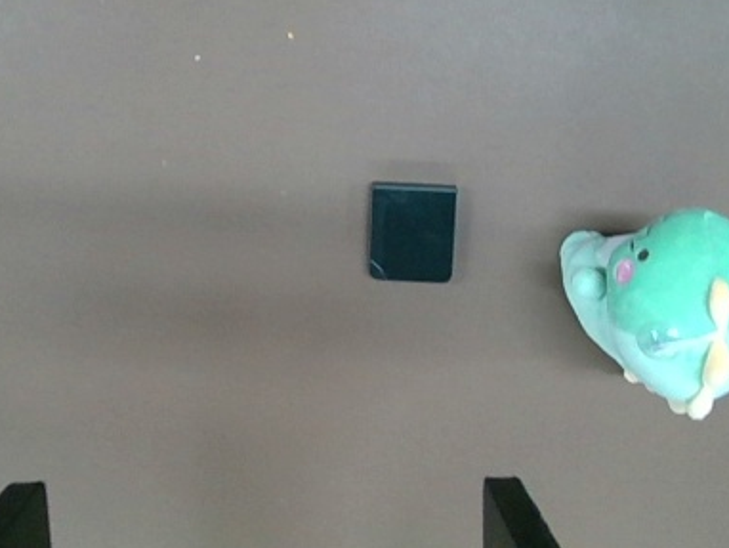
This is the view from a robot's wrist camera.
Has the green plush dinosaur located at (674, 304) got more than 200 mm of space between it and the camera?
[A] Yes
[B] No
[A]
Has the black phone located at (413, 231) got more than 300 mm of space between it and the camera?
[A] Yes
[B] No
[A]
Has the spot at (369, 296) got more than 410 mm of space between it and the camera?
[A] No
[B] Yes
[B]
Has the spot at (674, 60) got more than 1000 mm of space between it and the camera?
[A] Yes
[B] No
[B]
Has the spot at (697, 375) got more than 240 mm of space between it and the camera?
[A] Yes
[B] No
[A]
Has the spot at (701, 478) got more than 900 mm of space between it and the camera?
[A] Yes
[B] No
[B]
